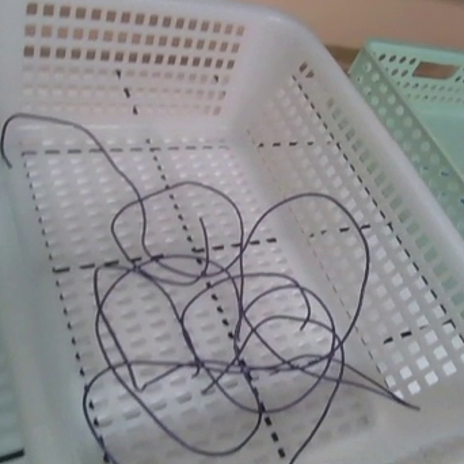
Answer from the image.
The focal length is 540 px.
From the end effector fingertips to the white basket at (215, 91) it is 38.2 cm.
